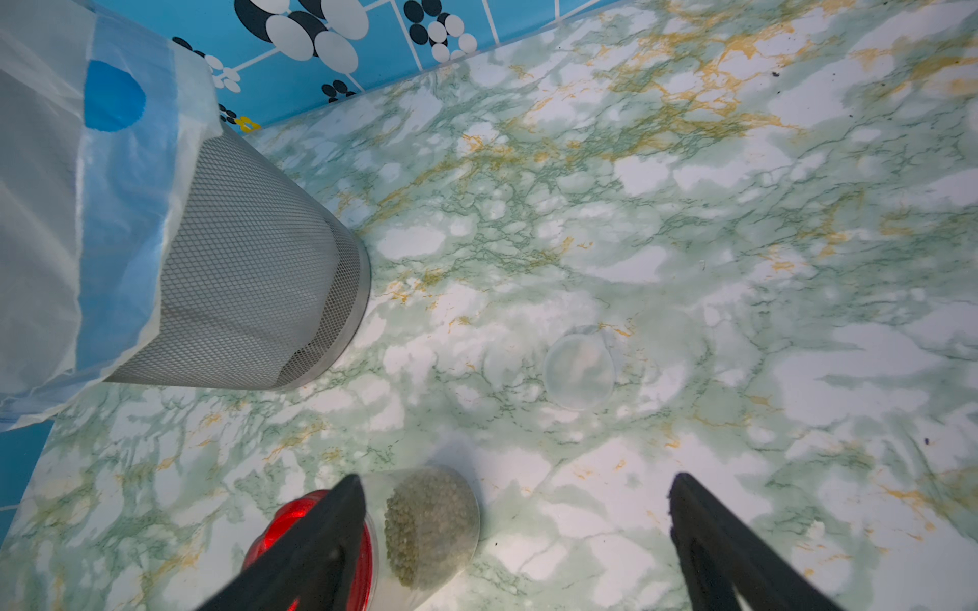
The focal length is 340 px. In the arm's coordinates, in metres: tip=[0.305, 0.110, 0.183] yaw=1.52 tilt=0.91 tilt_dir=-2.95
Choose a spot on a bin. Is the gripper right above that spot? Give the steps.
Bin: at (254, 275)
Spot straight below the gripper: (579, 472)
Offset right in the image ≈ -0.220 m
Offset up in the image ≈ 0.123 m
Image right, in the arm's axes = (cos(yaw), sin(yaw)) = (cos(1.52), sin(1.52)) = (0.051, 0.999)
Image up, in the arm's axes = (-sin(yaw), cos(yaw)) = (-0.999, 0.051)
Move = offset right × image right + offset up × image up = -0.220 × (0.051, 0.999) + 0.123 × (-0.999, 0.051) = (-0.134, -0.214) m
New position = tip + move = (0.305, 0.110) + (-0.134, -0.214) = (0.171, -0.104) m
Distance to move = √((-0.134)² + (-0.214)²) = 0.252 m
Lined up (within 0.02 m)? 0.252 ≥ 0.02, so no
